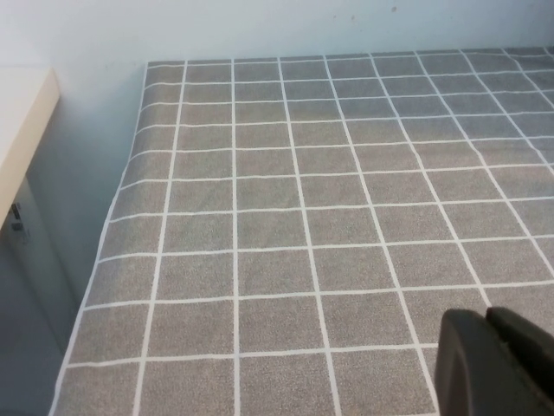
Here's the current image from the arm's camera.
nearer of point <428, 295> and the bare grid cloth @ <304, 217> = Point <428, 295>.
sensor-to-point <341, 33> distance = 57 cm.
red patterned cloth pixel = Not in this picture.
